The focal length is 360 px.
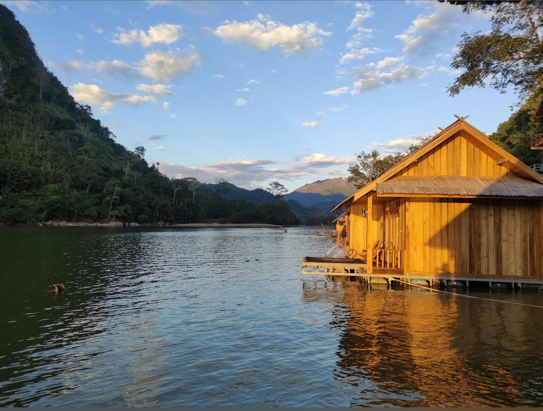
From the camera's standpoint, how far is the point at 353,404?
22.4 feet

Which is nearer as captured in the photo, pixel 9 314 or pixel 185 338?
pixel 185 338

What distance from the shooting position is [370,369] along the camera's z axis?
8.55 meters

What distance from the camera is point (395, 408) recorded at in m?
3.92

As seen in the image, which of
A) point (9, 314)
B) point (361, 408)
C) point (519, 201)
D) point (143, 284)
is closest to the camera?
point (361, 408)

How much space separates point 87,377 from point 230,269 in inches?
794

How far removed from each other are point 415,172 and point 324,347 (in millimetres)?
11569

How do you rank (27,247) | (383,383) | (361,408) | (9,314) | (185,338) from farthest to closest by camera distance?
1. (27,247)
2. (9,314)
3. (185,338)
4. (383,383)
5. (361,408)

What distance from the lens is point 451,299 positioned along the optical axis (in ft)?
52.4

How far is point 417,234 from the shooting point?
57.6ft

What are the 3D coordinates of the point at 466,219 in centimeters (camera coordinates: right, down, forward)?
(951, 69, 1739)

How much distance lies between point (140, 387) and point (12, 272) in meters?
21.1

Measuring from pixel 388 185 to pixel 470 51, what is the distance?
6.92 m

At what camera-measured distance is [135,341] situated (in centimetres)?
1081

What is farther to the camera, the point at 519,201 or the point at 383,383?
the point at 519,201

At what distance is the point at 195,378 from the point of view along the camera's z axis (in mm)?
8141

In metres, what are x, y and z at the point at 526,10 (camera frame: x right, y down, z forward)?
(9.21, -7.04, 12.85)

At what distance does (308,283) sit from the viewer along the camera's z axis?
2169cm

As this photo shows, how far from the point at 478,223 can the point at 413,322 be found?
7660 mm

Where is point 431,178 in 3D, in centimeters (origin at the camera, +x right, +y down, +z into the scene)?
(797, -136, 1773)

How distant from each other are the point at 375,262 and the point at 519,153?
33.6 metres

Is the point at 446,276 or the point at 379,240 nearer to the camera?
the point at 446,276

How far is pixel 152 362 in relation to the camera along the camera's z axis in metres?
9.12
